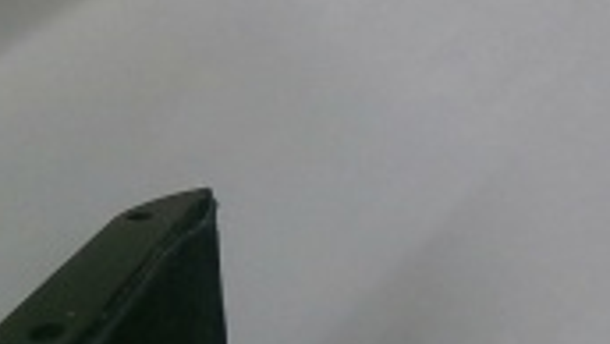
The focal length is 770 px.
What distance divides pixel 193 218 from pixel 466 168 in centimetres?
9.8

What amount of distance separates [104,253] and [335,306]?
8.2 centimetres

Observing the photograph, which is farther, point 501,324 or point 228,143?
point 228,143

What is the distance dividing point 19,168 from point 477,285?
104 millimetres

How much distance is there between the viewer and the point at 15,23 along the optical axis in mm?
202

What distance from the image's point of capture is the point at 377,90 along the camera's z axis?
194 mm

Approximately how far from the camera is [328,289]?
16.6cm

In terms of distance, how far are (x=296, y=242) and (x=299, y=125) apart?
3.1cm

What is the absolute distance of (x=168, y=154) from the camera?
18.3cm

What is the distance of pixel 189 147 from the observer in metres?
0.184

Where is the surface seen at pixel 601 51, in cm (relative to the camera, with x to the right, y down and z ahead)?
(8.0, -3.3, 20.1)

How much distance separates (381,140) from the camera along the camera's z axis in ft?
0.610

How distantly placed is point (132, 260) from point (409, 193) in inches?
3.99

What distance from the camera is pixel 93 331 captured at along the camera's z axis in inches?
2.90

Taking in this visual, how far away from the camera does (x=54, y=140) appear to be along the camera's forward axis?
185mm

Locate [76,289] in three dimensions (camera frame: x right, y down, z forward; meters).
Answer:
(-0.023, 0.012, 0.082)

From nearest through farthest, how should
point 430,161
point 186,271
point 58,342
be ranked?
point 58,342 → point 186,271 → point 430,161

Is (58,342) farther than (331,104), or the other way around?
(331,104)

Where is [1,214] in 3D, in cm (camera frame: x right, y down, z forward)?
(-6.3, 0.9, 17.5)

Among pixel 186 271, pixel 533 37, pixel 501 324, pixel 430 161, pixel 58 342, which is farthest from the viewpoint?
pixel 533 37

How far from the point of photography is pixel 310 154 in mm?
184

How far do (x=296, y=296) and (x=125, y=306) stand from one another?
0.089m

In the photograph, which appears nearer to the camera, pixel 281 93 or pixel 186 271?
pixel 186 271
